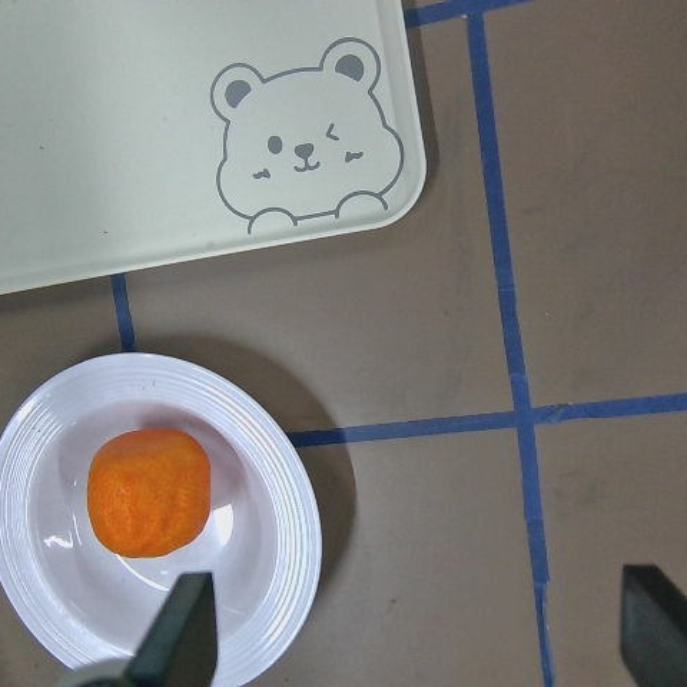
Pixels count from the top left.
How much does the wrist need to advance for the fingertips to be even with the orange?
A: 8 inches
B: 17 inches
A: 8 inches

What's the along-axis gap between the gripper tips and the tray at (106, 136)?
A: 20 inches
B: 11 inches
B: 11 inches

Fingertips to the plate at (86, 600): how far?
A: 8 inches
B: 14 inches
B: 14 inches

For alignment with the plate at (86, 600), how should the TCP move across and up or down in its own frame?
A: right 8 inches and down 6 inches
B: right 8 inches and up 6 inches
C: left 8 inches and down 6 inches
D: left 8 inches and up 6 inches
C: left 8 inches and down 6 inches

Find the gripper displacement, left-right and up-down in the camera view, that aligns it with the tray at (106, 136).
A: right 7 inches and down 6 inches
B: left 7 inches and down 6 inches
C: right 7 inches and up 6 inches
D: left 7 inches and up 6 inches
D: left 7 inches and up 6 inches

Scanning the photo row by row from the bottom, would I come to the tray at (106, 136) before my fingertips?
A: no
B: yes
A: no

